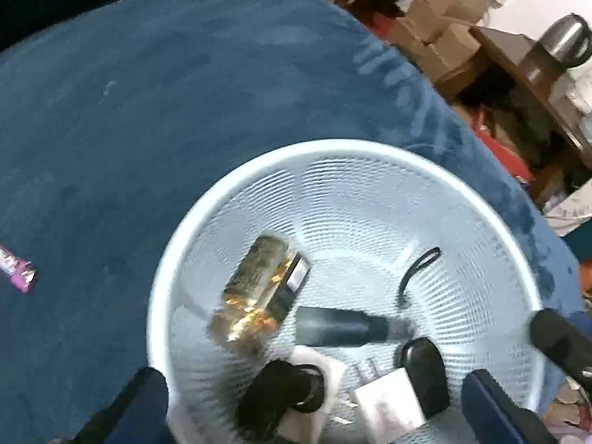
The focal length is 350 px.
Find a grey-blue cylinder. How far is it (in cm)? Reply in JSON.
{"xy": [336, 328], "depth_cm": 24.2}
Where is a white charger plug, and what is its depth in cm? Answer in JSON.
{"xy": [388, 409], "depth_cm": 22.8}
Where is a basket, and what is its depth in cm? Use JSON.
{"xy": [181, 257], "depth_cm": 19.1}
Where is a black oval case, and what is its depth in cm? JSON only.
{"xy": [425, 377], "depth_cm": 25.1}
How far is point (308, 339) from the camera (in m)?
0.242
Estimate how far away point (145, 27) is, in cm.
37.6
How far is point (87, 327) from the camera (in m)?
0.229
